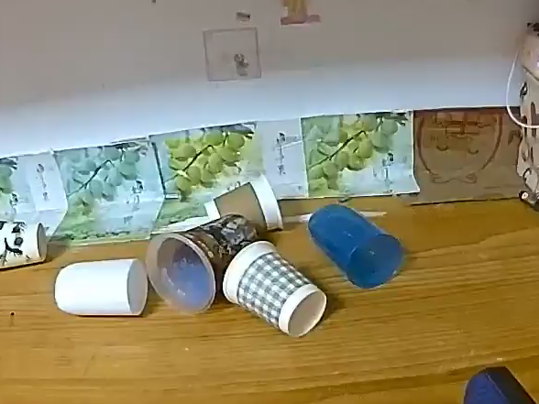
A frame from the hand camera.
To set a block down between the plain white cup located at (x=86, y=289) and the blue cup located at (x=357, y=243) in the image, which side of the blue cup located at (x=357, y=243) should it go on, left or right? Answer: left
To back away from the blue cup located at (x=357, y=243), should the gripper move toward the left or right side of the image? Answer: left
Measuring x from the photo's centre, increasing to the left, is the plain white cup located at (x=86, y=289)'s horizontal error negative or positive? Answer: positive
